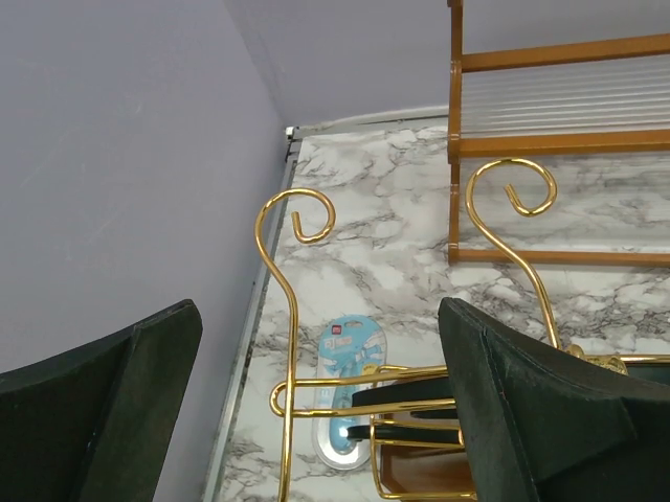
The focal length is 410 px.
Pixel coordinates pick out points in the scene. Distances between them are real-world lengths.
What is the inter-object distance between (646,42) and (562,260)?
22.9 cm

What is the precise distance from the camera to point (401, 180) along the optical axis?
0.589 meters

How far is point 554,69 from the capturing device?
0.445 metres

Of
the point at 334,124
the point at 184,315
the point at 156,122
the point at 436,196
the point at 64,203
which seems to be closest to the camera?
the point at 184,315

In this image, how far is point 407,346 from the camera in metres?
0.469

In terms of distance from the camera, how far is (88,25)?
34.0cm

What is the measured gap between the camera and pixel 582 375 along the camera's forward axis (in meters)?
0.077

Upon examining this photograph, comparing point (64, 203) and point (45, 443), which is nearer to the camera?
point (45, 443)

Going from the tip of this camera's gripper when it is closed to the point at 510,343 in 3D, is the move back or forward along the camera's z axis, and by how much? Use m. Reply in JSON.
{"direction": "back", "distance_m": 0.052}

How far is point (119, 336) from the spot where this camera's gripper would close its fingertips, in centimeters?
6.6

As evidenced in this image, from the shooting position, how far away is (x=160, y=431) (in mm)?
115

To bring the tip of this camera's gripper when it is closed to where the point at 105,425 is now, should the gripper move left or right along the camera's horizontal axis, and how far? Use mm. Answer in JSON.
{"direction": "left", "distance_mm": 43}

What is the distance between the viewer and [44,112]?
0.997ft

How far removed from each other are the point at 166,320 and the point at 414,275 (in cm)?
41.6

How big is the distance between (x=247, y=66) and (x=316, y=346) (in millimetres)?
416

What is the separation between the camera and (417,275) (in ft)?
1.673

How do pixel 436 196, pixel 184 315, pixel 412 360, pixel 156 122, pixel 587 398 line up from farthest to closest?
pixel 436 196, pixel 412 360, pixel 156 122, pixel 184 315, pixel 587 398

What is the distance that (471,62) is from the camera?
0.445 metres

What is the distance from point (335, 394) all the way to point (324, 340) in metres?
0.071

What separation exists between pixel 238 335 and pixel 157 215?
212mm

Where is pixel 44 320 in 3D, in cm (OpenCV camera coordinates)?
(-22.0, 4.8, 30.3)

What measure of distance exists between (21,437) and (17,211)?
0.942 ft

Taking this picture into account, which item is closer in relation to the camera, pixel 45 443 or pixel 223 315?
pixel 45 443

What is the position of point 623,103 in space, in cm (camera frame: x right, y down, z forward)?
(34.5, -18.6, 49.3)

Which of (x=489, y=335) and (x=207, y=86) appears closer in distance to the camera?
(x=489, y=335)

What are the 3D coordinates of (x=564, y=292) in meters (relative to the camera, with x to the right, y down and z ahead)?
(0.252, 0.040, 0.455)

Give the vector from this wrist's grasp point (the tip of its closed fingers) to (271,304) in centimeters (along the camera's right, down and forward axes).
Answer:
(-8.1, 4.5, 39.0)
